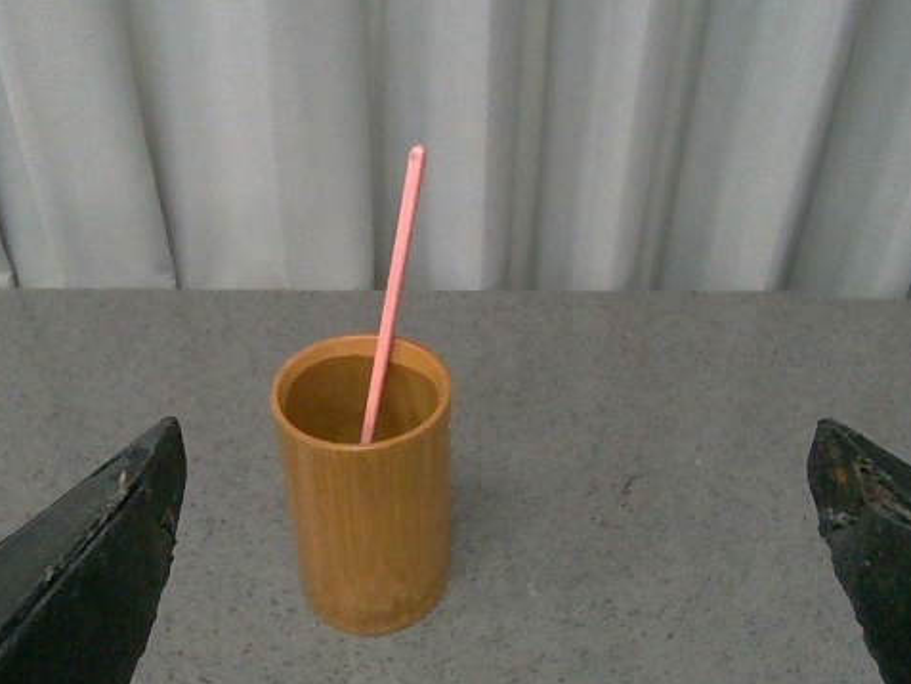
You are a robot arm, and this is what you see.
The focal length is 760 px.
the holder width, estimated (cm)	7.6
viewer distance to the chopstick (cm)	36.9
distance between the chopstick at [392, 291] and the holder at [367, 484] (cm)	9.3
